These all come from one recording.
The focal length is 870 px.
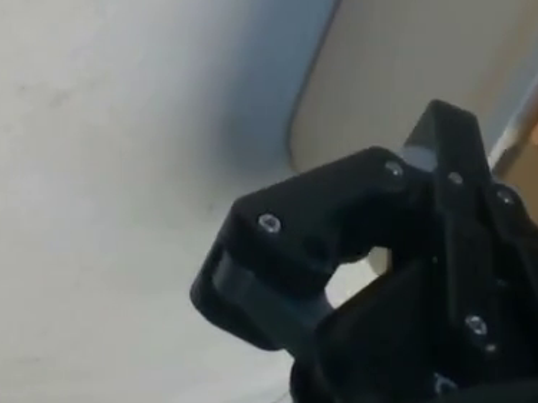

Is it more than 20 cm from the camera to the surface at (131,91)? Yes.
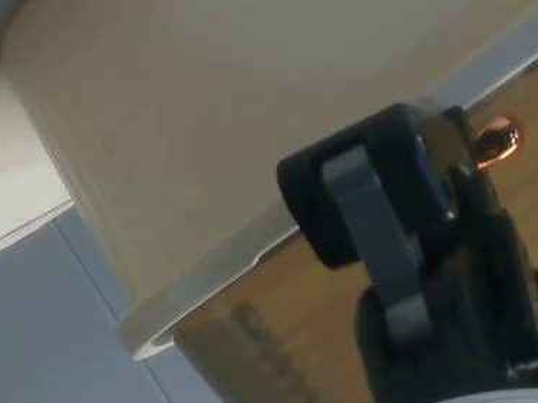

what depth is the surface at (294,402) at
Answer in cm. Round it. 33 cm.
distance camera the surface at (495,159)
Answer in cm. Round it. 27 cm.
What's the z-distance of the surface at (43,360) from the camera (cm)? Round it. 124 cm.
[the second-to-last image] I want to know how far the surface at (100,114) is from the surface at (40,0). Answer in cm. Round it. 7 cm.
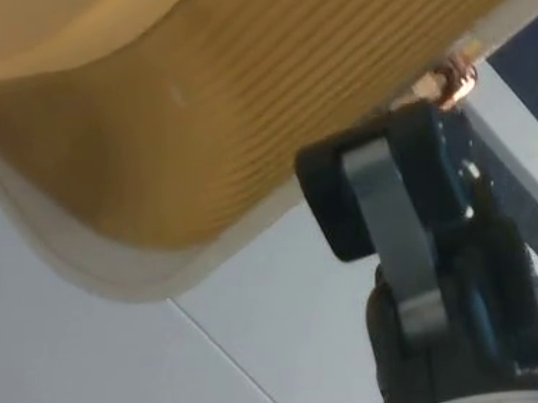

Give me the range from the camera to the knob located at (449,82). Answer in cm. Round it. 29 cm.
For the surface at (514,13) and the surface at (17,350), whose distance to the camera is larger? The surface at (17,350).
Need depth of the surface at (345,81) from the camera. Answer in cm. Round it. 37 cm.
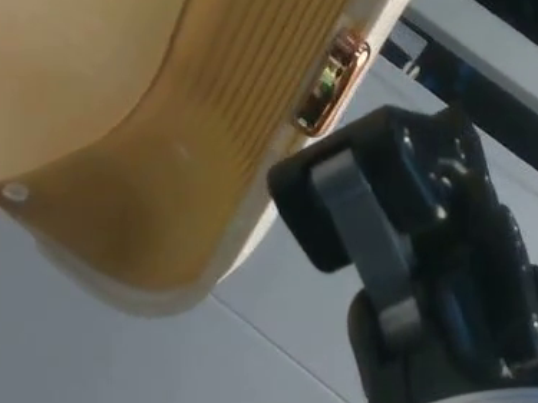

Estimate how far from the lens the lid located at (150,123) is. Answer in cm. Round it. 50 cm.
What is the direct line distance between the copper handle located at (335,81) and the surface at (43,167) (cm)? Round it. 21 cm.
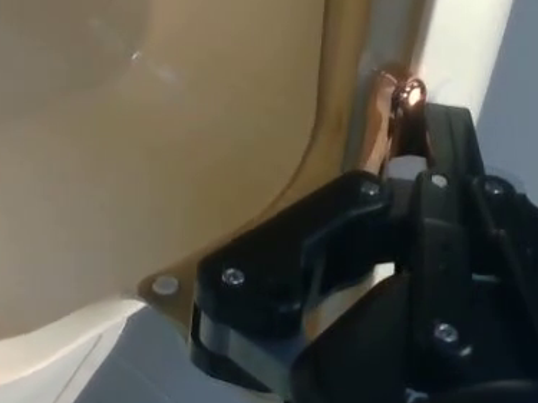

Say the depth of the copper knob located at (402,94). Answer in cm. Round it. 24 cm.
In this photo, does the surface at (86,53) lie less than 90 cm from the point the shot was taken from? Yes.
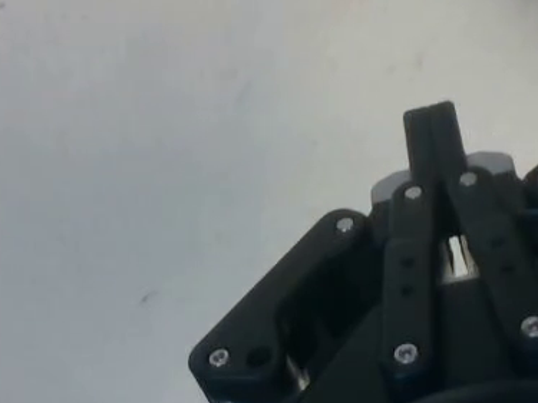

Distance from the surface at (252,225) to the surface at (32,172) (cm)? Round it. 14 cm.
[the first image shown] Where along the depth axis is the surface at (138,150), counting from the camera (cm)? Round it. 44 cm.
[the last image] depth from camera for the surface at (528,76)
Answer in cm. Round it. 49 cm.
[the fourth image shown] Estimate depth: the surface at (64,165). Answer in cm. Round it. 48 cm.
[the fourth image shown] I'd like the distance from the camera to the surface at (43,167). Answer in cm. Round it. 47 cm.
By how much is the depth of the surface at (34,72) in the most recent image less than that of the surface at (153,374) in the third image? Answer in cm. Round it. 72 cm.
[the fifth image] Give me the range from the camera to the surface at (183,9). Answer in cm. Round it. 50 cm.
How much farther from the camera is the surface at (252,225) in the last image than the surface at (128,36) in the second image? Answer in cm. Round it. 24 cm.
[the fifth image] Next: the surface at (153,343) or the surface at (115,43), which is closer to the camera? The surface at (115,43).
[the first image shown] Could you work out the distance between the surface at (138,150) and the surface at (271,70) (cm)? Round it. 8 cm.
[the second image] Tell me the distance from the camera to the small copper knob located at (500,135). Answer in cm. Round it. 26 cm.
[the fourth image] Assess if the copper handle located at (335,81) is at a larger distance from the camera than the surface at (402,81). No.
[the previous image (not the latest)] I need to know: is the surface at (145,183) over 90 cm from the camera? No.
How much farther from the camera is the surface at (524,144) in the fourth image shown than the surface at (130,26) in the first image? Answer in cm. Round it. 160 cm.
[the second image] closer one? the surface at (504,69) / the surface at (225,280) The surface at (504,69).
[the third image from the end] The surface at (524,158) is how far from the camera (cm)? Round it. 203 cm.
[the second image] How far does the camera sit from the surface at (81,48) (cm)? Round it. 34 cm.
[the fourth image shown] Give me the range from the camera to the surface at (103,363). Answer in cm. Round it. 129 cm.
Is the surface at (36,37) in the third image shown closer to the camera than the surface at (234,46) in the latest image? Yes.
